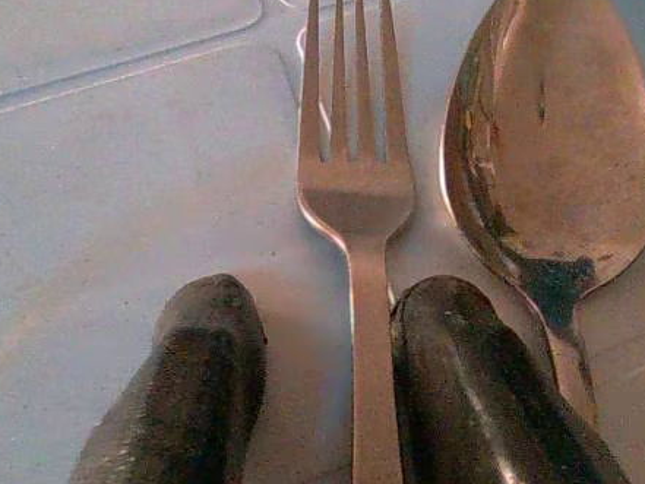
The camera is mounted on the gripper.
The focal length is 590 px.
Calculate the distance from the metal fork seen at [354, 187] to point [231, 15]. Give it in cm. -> 5.8
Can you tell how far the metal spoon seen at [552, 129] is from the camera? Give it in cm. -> 11.3
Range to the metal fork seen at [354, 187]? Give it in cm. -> 11.5
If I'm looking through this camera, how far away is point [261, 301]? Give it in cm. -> 10.2
